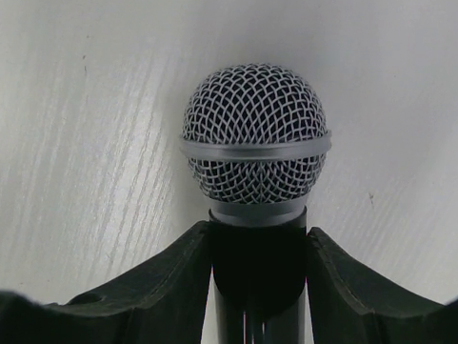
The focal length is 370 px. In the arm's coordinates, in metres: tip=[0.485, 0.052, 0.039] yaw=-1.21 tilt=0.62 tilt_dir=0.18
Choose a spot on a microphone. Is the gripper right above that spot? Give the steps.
Microphone: pixel (255, 145)
Where the gripper would land: (257, 232)
Gap right in the picture ≈ -0.004 m
Gap up in the picture ≈ 0.039 m
Picture right, in the arm's axes = (cos(yaw), sin(yaw)) = (cos(-1.21), sin(-1.21)) = (0.353, -0.936)
Picture up, in the arm's axes = (-sin(yaw), cos(yaw)) = (0.936, 0.353)
Move = gap right × picture right + gap up × picture up = -0.004 × (0.353, -0.936) + 0.039 × (0.936, 0.353) = (0.035, 0.018) m
New position = tip + move = (0.485, 0.052) + (0.035, 0.018) = (0.520, 0.070) m
Length of the move = √(0.035² + 0.018²) = 0.039 m
Lined up (within 0.02 m)? 0.039 ≥ 0.02, so no
